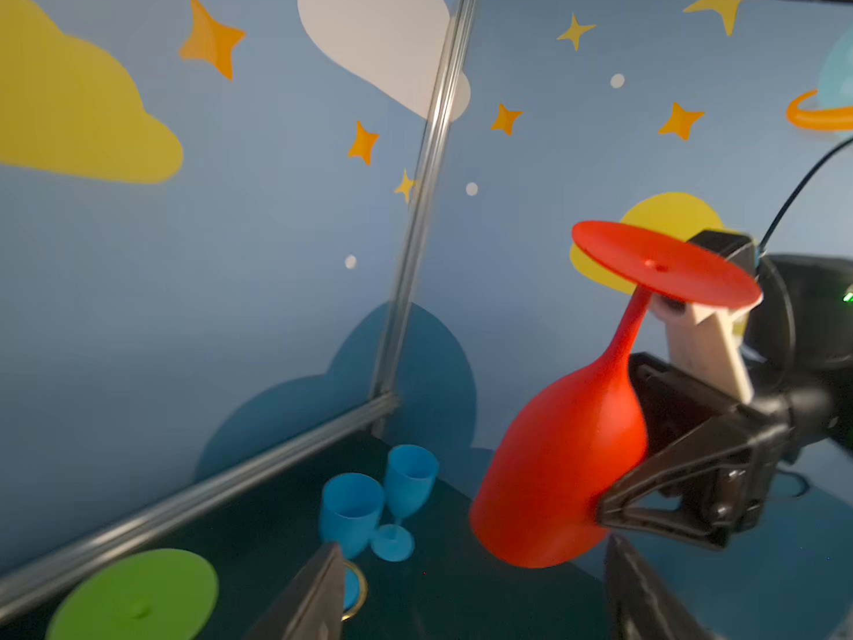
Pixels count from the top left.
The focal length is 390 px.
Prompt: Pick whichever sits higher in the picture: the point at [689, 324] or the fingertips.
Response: the point at [689, 324]

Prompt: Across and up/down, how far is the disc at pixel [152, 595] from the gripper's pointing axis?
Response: left: 197 mm, down: 155 mm

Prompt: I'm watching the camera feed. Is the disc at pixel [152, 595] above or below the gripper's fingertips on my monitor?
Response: below

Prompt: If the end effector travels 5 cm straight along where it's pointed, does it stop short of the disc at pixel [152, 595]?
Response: yes

